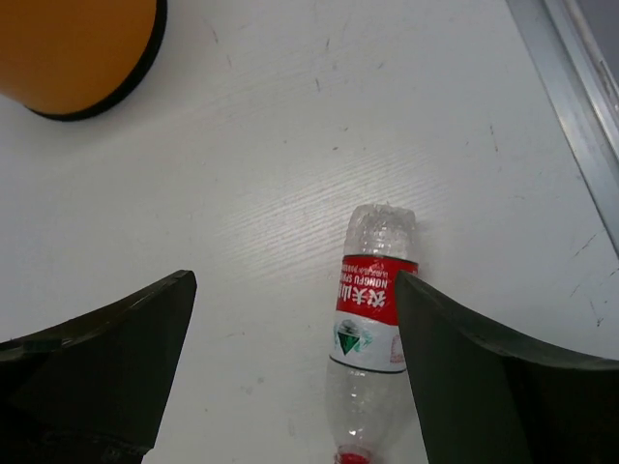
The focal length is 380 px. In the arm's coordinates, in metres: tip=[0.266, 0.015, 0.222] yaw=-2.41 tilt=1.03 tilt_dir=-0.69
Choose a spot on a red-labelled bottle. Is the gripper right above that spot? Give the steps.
Red-labelled bottle: at (372, 358)
Spot straight below the gripper: (349, 283)
Offset right in the image ≈ 0.017 m
Offset up in the image ≈ -0.057 m
Image right, in the arm's axes = (cos(yaw), sin(yaw)) = (cos(-2.41), sin(-2.41)) = (-0.744, -0.668)
Image up, in the arm's axes = (-sin(yaw), cos(yaw)) = (0.668, -0.744)
Move = offset right · image right + offset up · image up = 0.017 · (-0.744, -0.668) + (-0.057) · (0.668, -0.744) = (-0.051, 0.031) m
Goal = tip + move = (0.266, 0.015) + (-0.051, 0.031) = (0.215, 0.046) m
Length of the move = √((-0.051)² + 0.031²) = 0.060 m
Lined up (within 0.02 m)? 0.060 ≥ 0.02, so no
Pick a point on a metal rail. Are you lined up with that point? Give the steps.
Metal rail: at (571, 106)
Spot straight below the gripper: (349, 283)
Offset right in the image ≈ 0.190 m
Offset up in the image ≈ 0.156 m
Image right, in the arm's axes = (cos(yaw), sin(yaw)) = (cos(-2.41), sin(-2.41)) = (-0.744, -0.668)
Image up, in the arm's axes = (-sin(yaw), cos(yaw)) = (0.668, -0.744)
Move = offset right · image right + offset up · image up = 0.190 · (-0.744, -0.668) + 0.156 · (0.668, -0.744) = (-0.037, -0.243) m
Goal = tip + move = (0.266, 0.015) + (-0.037, -0.243) = (0.229, -0.228) m
Length of the move = √((-0.037)² + (-0.243)²) = 0.246 m
Lined up (within 0.02 m)? 0.246 ≥ 0.02, so no
